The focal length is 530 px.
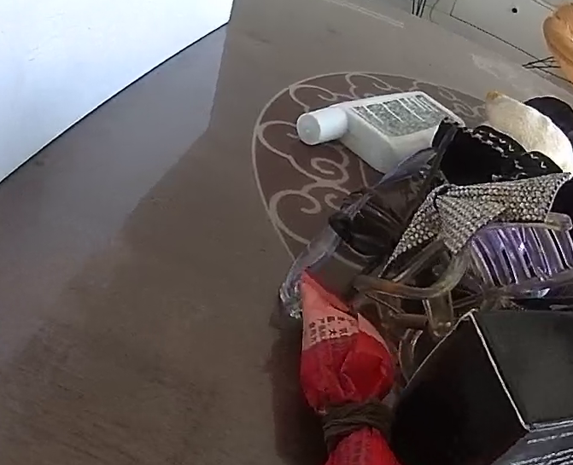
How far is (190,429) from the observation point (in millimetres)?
138

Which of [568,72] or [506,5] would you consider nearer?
[568,72]

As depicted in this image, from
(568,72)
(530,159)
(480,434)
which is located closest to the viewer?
(480,434)

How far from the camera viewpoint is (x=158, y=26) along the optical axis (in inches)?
10.75

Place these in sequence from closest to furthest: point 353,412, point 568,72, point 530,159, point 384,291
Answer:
point 353,412 → point 384,291 → point 530,159 → point 568,72

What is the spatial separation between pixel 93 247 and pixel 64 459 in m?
0.08

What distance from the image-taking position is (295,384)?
0.521ft

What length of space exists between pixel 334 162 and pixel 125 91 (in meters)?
0.12

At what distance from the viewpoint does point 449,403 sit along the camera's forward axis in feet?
0.39

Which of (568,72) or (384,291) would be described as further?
(568,72)

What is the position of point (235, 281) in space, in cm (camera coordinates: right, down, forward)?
(-1.8, 1.7, 18.4)

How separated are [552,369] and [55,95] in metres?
0.21

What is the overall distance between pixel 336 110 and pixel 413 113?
2.25 inches

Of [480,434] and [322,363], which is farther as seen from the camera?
[322,363]

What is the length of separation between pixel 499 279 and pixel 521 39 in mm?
2839

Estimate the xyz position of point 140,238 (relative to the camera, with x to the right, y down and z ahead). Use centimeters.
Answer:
(-5.3, 0.2, 18.7)

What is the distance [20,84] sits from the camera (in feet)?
0.58

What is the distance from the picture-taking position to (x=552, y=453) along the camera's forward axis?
0.372 feet

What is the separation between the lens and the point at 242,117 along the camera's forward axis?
0.894 ft

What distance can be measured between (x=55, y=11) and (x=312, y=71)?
0.638 ft

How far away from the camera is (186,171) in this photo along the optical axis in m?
0.23

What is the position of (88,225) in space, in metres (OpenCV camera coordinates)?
(-0.073, -0.004, 0.186)

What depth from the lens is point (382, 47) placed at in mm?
430
